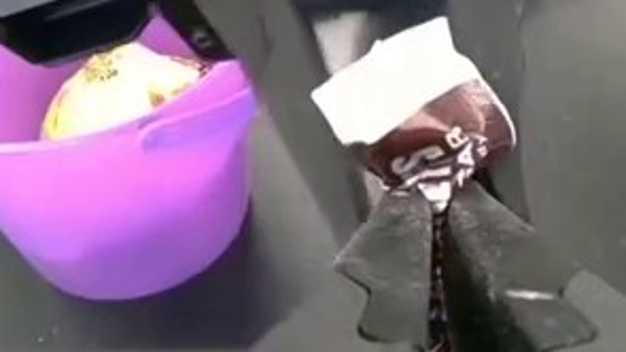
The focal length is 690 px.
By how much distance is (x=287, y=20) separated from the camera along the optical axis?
12.6cm

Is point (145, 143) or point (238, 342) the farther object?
point (238, 342)

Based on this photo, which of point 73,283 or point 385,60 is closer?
point 385,60

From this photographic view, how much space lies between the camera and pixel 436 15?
457mm

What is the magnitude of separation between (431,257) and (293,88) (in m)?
0.05

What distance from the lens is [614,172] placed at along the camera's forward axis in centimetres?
35.3

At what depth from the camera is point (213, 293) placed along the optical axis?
1.061 feet

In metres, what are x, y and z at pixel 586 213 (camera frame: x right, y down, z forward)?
(0.137, 0.018, 0.336)

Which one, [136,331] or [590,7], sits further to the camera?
[590,7]

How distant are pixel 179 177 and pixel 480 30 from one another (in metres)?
0.17

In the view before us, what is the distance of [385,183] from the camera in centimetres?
11.4

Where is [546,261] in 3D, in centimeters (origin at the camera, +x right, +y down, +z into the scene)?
(2.6, 1.0, 7.6)

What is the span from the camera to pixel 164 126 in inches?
9.25

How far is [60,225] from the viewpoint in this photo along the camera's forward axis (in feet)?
0.89

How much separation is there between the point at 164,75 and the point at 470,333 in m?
0.25

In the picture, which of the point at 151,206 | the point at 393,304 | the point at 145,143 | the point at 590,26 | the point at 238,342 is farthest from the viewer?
the point at 590,26

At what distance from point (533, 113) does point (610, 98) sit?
4.9cm

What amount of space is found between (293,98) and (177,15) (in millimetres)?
45

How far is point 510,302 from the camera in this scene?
0.07 m

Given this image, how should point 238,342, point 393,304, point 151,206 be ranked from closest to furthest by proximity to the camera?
1. point 393,304
2. point 151,206
3. point 238,342

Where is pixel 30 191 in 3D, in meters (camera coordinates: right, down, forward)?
(-0.098, 0.005, 0.249)

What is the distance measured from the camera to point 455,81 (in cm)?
11.1

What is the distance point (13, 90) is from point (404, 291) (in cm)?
30.8
